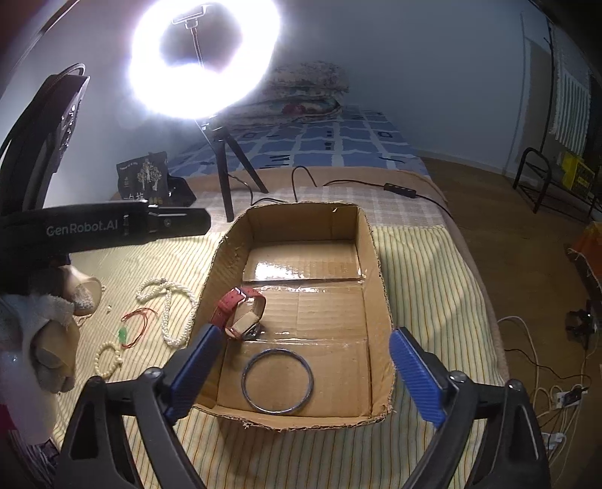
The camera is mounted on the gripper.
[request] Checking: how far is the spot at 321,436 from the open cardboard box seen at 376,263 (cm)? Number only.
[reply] 17.9
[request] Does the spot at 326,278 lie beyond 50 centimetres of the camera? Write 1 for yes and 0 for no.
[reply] 0
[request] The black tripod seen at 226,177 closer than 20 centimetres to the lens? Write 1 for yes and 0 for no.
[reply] 0
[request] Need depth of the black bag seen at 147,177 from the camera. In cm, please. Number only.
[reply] 41.3
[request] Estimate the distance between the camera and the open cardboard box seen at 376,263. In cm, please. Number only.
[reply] 22.8
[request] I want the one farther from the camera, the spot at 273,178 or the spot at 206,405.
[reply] spot at 273,178
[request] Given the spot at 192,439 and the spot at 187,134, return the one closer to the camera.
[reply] spot at 192,439
